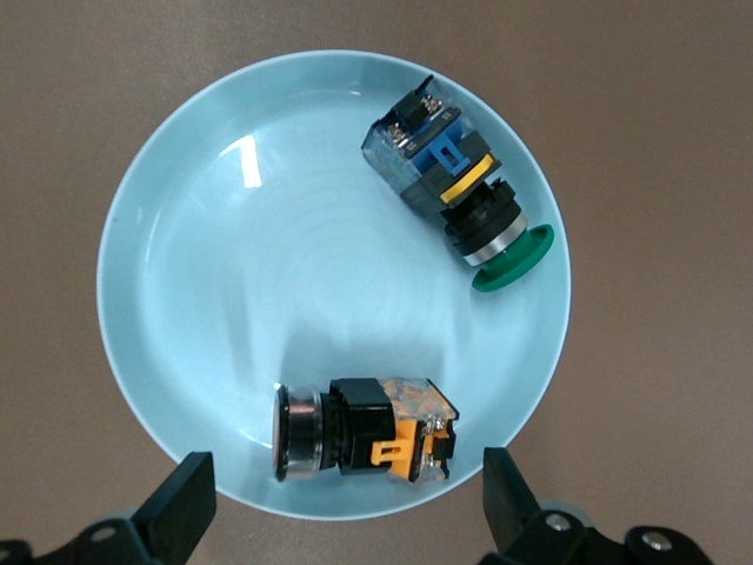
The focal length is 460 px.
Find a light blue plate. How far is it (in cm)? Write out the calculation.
Position in the image: (265, 264)
Edges: (98, 286), (570, 286)
Span in pixels = 570 - 98 = 472 px
Real span ≈ 18.4 cm
Depth = focal length * real span / span in pixels = 460 * 18.4 / 472 = 17.9 cm
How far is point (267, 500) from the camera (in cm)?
18.3
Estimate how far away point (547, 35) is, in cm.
20.0
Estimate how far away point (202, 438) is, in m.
0.184
